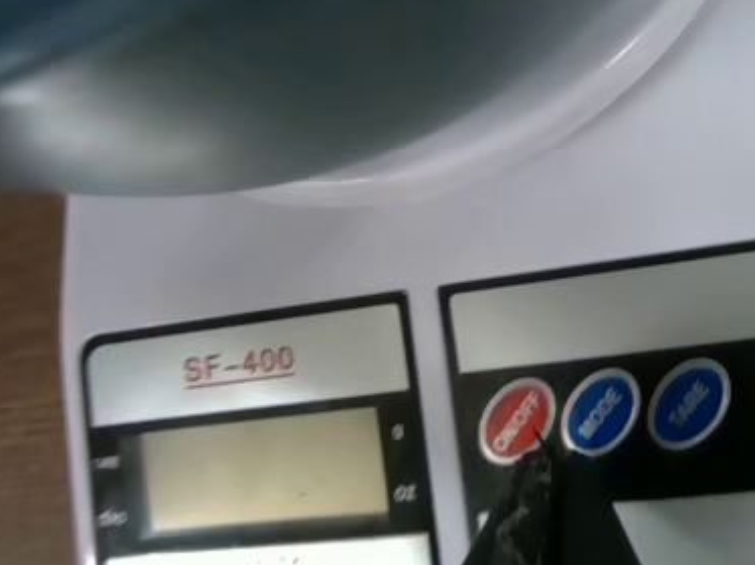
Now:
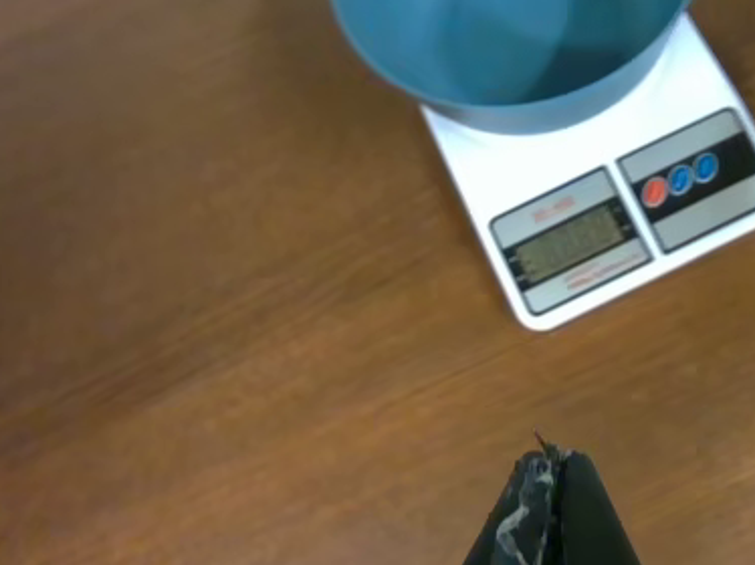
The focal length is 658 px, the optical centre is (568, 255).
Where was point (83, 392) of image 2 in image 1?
out of view
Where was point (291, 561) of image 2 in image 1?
out of view
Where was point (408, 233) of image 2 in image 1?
[16, 272]
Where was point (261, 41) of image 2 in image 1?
out of view
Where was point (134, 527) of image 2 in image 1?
out of view
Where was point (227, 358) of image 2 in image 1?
out of view
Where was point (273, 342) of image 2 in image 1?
out of view
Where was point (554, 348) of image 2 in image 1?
out of view
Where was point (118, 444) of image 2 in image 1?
out of view
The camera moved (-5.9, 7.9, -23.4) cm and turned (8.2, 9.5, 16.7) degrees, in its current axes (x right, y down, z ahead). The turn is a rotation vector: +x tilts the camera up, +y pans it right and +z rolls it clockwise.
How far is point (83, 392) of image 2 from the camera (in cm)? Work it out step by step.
Match in image 1: out of view, so can't triangulate
Depth by eye ≈ 35.5 cm
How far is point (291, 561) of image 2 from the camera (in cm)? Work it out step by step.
Match in image 1: out of view, so can't triangulate
Depth by eye ≈ 32.1 cm
